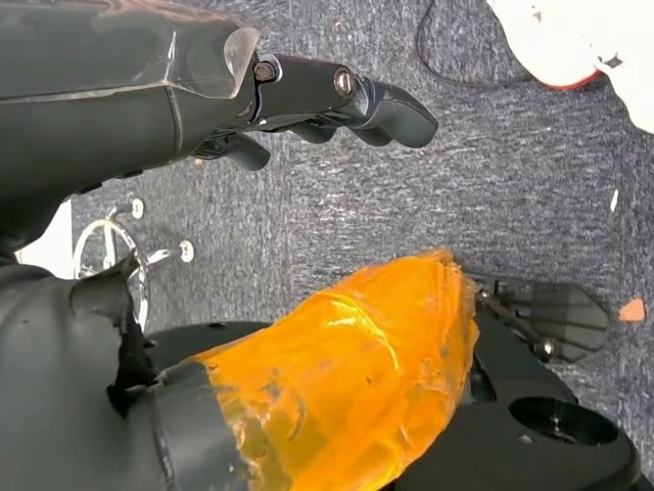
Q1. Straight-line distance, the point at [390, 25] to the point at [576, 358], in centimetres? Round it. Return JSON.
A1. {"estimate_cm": 52}

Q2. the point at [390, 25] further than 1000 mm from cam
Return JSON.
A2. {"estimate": false}

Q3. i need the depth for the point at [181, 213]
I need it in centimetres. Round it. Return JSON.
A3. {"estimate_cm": 98}

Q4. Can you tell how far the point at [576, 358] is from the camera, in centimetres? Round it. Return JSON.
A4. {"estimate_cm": 53}

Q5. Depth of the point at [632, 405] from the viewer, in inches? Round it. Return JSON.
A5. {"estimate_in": 20}

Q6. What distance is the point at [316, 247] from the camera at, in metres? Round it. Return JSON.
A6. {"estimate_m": 0.76}

